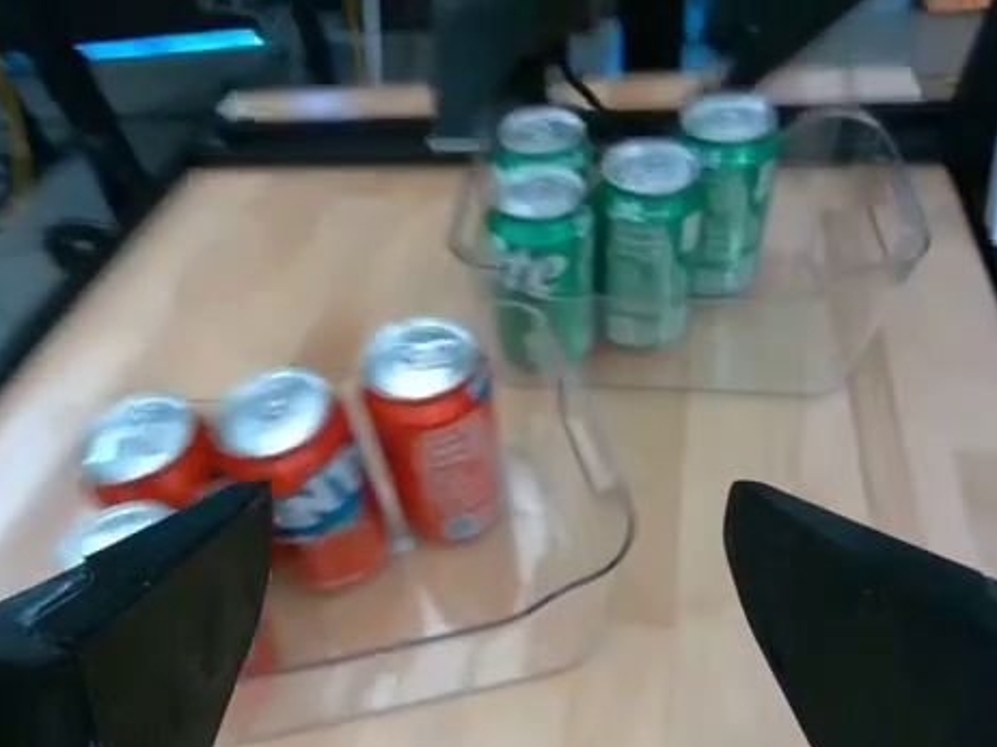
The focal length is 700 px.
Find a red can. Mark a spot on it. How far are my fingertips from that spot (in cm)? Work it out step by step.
Where the fingertips would meet: pixel (481, 516), depth ≈ 11.0 cm
Red can: pixel (426, 378), depth ≈ 32.0 cm
Forward = object depth - fingertip depth = 32.0 - 11.0 = 21.0 cm
Right of the fingertips ≈ -0.6 cm
Down from the fingertips ≈ -2.6 cm
Total distance = √(forward² + right² + down²) = √(21.0² + (-0.6)² + (-2.6)²) = 21.2 cm
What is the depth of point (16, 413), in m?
0.577
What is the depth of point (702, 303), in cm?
48.1
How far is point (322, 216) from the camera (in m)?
0.716
